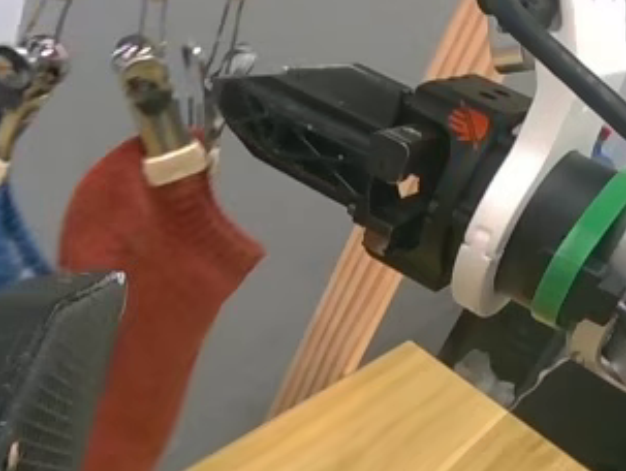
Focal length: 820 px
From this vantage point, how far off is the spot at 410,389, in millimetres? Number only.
590
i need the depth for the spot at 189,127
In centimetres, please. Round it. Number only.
24
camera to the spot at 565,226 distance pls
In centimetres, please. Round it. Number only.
21
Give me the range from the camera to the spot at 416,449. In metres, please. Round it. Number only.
0.53
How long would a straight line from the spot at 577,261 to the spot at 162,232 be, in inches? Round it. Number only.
5
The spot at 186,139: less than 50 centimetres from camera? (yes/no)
Yes
